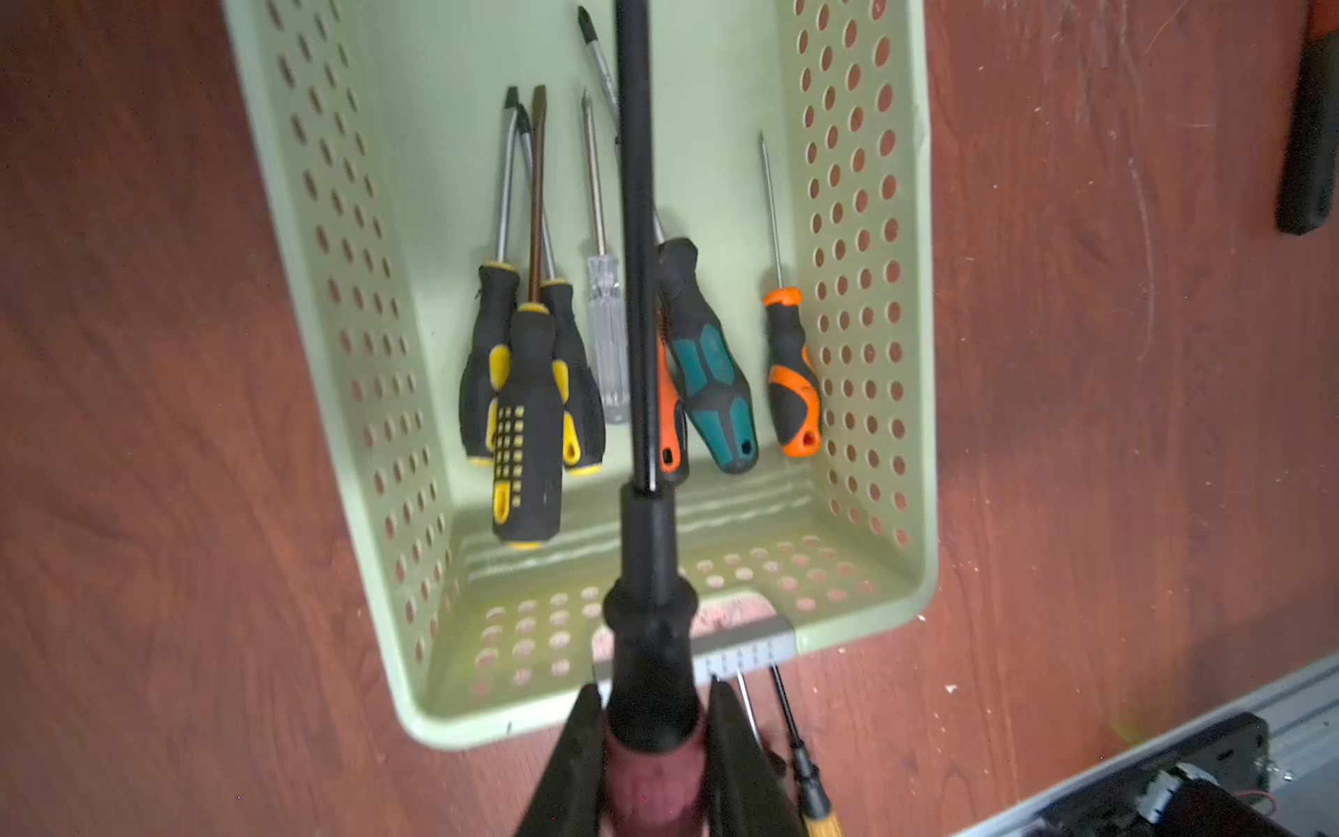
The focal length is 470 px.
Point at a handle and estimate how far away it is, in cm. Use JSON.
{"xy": [718, 399], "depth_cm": 22.4}
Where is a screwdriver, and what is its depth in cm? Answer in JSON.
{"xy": [792, 381], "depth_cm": 23.9}
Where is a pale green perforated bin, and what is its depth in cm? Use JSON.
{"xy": [374, 85], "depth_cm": 20.3}
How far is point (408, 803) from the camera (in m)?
0.253
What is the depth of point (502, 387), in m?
0.207
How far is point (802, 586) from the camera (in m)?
0.214
